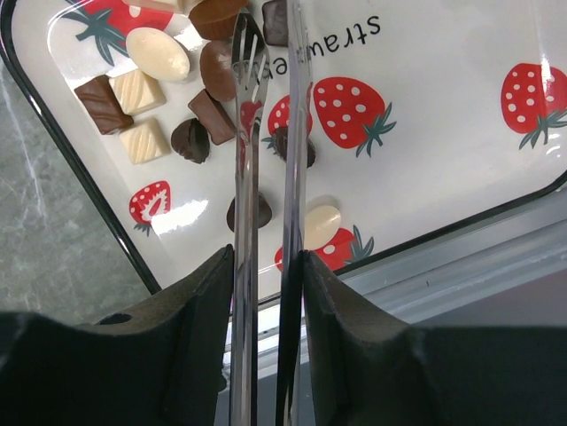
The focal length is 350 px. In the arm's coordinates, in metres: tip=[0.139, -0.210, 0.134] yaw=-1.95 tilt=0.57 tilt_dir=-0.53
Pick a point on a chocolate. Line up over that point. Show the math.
Chocolate: pixel (95, 93)
Going straight down, the gripper lands at: (260, 188)
Offset right in the picture ≈ -0.107 m
Offset up in the picture ≈ 0.067 m
Picture right, in the arm's axes = (cos(yaw), sin(yaw)) = (cos(-1.95), sin(-1.95)) = (-0.370, -0.929)
Picture up, in the arm's axes = (-sin(yaw), cos(yaw)) = (0.929, -0.370)
Move = offset right · picture right + offset up · picture up = -0.107 · (-0.370, -0.929) + 0.067 · (0.929, -0.370) = (0.102, 0.075) m
Target = tip + move = (0.139, -0.210) + (0.102, 0.075) = (0.241, -0.135) m
Length of the move = √(0.102² + 0.075²) = 0.127 m
Already lined up (within 0.02 m)? 0.127 ≥ 0.02, so no
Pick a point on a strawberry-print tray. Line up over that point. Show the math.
Strawberry-print tray: pixel (438, 128)
Going straight down, the gripper lands at: (260, 188)
Offset right in the picture ≈ 0.132 m
Offset up in the picture ≈ 0.045 m
Picture right, in the arm's axes = (cos(yaw), sin(yaw)) = (cos(-1.95), sin(-1.95)) = (-0.370, -0.929)
Picture up, in the arm's axes = (-sin(yaw), cos(yaw)) = (0.929, -0.370)
Move = offset right · picture right + offset up · picture up = 0.132 · (-0.370, -0.929) + 0.045 · (0.929, -0.370) = (-0.007, -0.139) m
Target = tip + move = (0.139, -0.210) + (-0.007, -0.139) = (0.132, -0.349) m
Length of the move = √((-0.007)² + (-0.139)²) = 0.139 m
Already lined up (within 0.02 m)? 0.139 ≥ 0.02, so no
